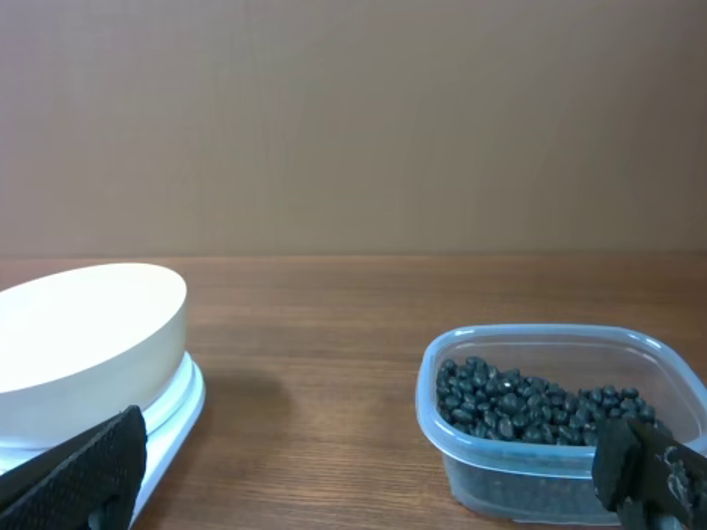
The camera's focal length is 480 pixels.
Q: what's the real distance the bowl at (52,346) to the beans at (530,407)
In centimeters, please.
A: 35.5 centimetres
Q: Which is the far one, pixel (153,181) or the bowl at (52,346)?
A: Pixel (153,181)
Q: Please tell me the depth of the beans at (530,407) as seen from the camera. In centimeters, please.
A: 28.1 centimetres
